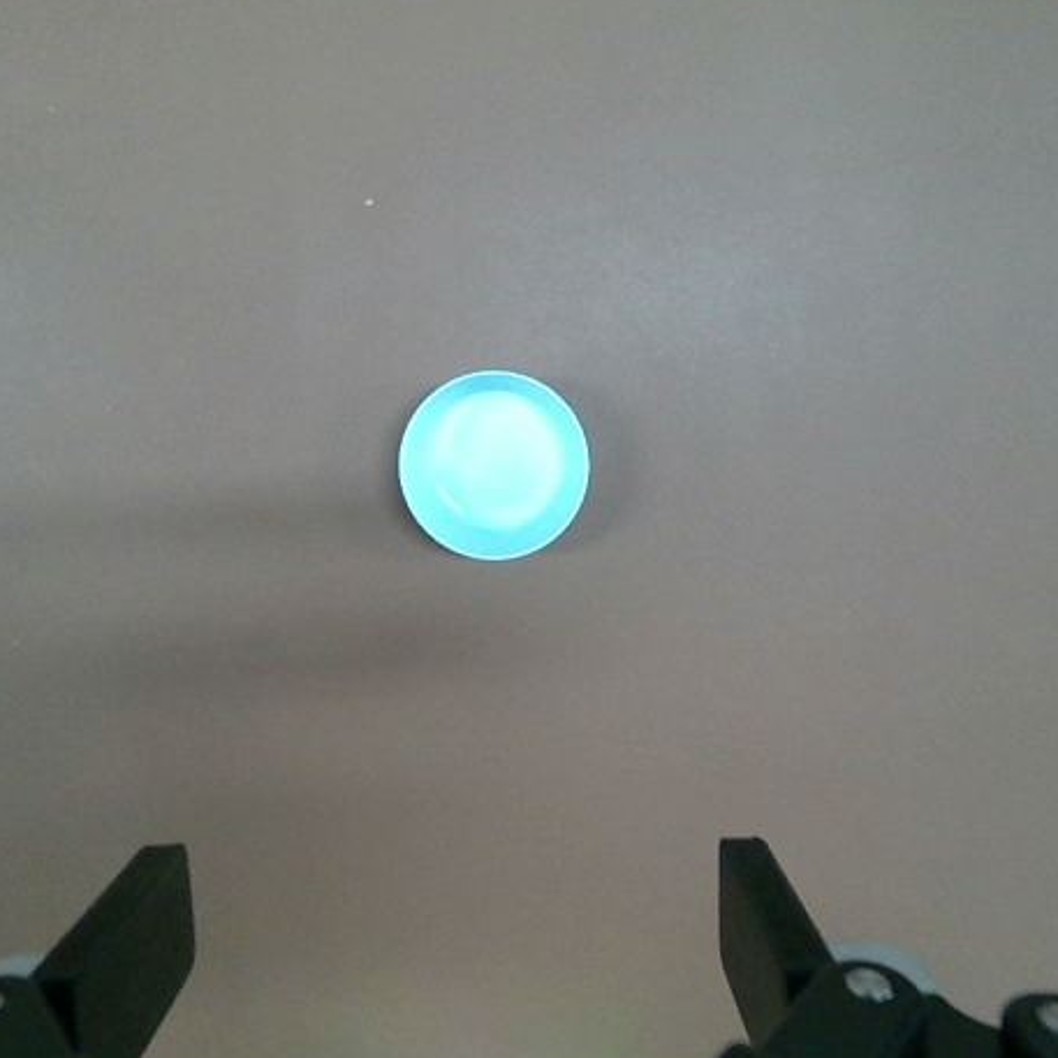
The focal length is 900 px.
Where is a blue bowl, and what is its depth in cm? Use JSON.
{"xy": [494, 468], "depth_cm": 60.9}
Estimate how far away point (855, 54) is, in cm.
56.7
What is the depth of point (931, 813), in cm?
65.4
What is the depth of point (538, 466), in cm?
60.8
